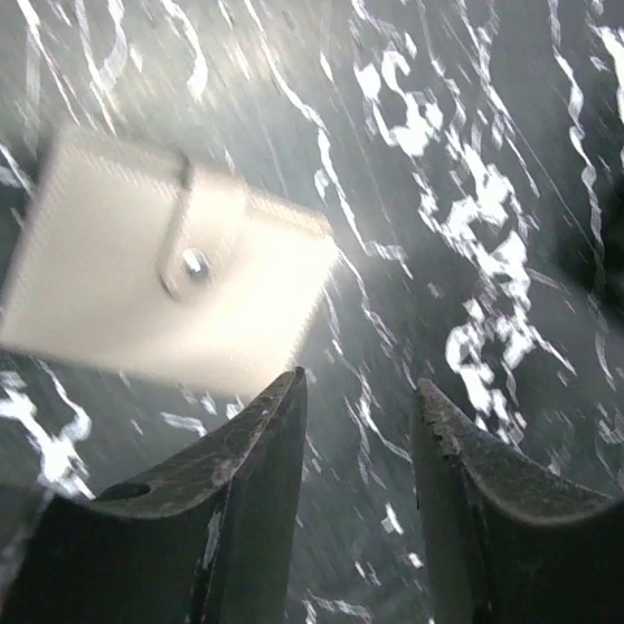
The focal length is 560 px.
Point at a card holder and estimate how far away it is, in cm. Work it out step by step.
Position in the image: (172, 265)
Edge pixels: (22, 231), (311, 318)
Size in pixels = sqrt((311 - 22)^2 + (318 - 231)^2) = 302 px
True size ≈ 10.8 cm
Depth = focal length * true size / size in pixels = 560 * 10.8 / 302 = 20.0 cm
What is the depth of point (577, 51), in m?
0.271
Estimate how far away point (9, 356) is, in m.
0.200
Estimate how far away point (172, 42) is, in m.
0.197
